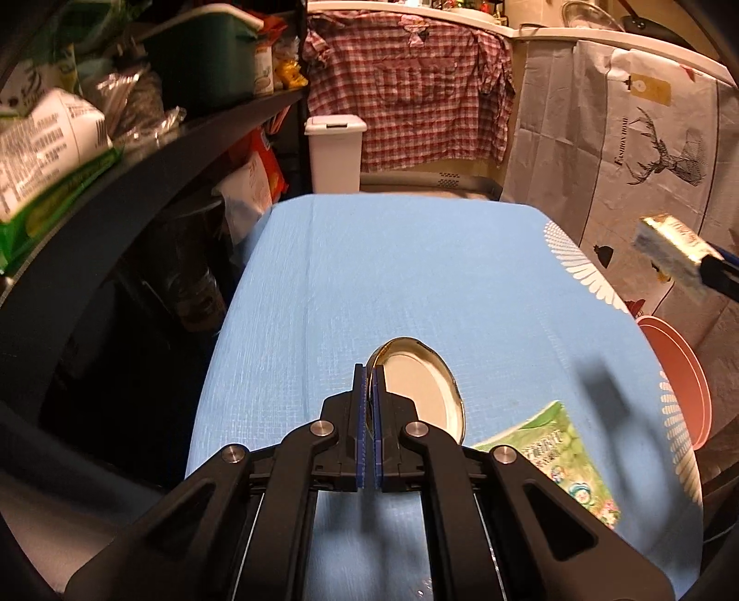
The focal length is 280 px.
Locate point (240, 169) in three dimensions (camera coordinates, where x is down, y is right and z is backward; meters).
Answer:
(-0.236, -0.234, -0.437)

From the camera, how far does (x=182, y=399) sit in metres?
0.273

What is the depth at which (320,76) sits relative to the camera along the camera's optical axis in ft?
2.572

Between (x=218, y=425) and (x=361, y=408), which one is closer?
(x=361, y=408)

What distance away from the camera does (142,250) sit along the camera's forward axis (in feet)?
1.008

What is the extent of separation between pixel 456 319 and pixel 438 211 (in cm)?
20.7

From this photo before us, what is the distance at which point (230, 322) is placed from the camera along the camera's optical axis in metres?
0.230

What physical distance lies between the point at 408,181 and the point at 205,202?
1002 millimetres

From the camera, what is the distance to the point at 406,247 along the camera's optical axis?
0.319m

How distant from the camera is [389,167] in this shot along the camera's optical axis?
1.055 meters

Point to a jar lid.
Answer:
(418, 394)

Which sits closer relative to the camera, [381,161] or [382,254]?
[382,254]

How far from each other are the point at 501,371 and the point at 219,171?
50.6 cm

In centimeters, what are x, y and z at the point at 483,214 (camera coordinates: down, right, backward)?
(-13.1, 17.3, -39.7)

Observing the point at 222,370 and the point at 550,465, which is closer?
the point at 550,465

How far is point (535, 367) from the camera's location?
20.9 centimetres

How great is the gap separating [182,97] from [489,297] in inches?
17.93

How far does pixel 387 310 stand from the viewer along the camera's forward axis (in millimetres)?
249
